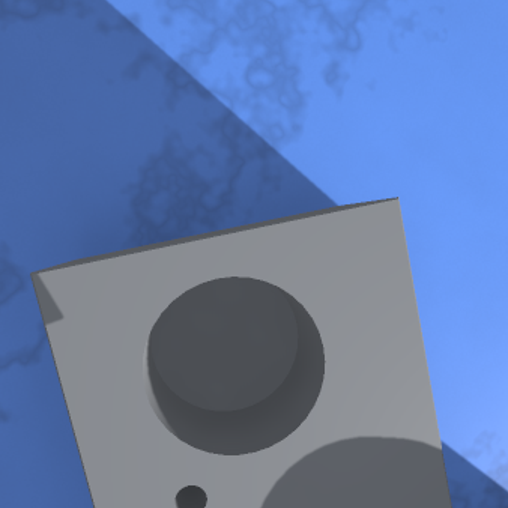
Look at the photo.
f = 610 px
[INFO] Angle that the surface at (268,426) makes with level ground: 90°
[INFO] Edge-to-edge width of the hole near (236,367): 5 cm
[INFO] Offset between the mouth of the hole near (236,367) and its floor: 4 cm
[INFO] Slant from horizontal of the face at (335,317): 0°
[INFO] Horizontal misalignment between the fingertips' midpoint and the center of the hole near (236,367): 3 cm
